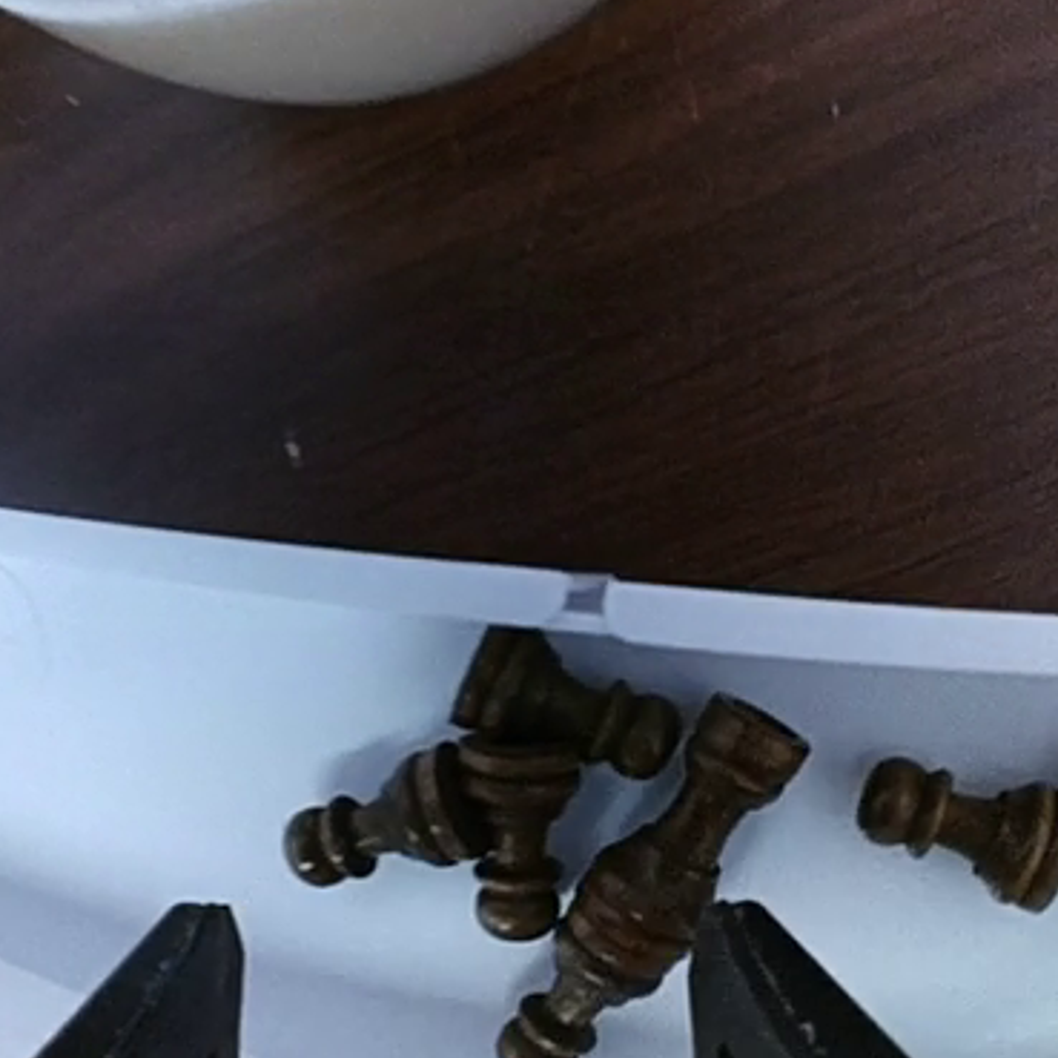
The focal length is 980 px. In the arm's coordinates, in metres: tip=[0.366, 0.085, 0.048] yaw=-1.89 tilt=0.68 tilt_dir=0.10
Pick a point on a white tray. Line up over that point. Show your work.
White tray: pixel (12, 735)
Where the gripper would land: (519, 905)
Gap right in the image ≈ -0.089 m
Gap up in the image ≈ 0.016 m
Image right, in the arm's axes = (cos(yaw), sin(yaw)) = (cos(-1.89), sin(-1.89)) = (-0.314, -0.949)
Image up, in the arm's axes = (-sin(yaw), cos(yaw)) = (0.949, -0.314)
Move = gap right · image right + gap up · image up = -0.089 · (-0.314, -0.949) + 0.016 · (0.949, -0.314) = (0.043, 0.079) m
Goal = tip + move = (0.366, 0.085) + (0.043, 0.079) = (0.409, 0.164) m
Length of the move = √(0.043² + 0.079²) = 0.090 m
Lined up to begin with (within 0.02 m)? 0.090 ≥ 0.02, so no
